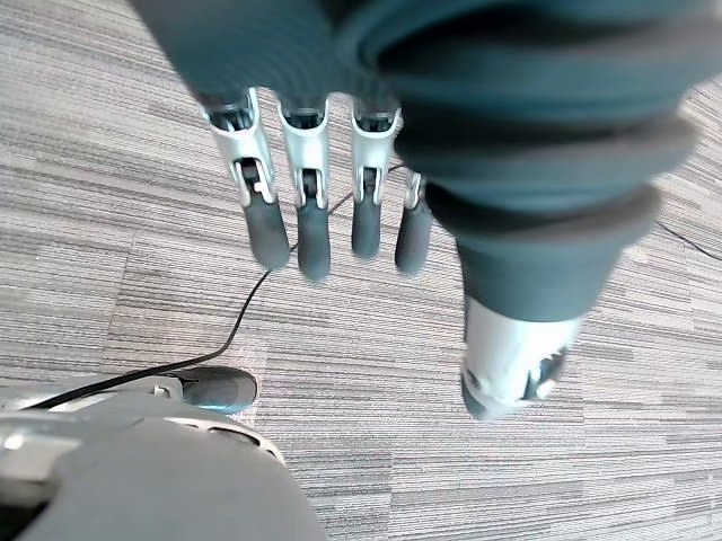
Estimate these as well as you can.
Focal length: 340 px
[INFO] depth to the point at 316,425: 58.5 cm
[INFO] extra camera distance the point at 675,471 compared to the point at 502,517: 19.7 cm
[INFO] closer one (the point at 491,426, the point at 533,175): the point at 533,175
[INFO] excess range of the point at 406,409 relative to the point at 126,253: 12.0 cm
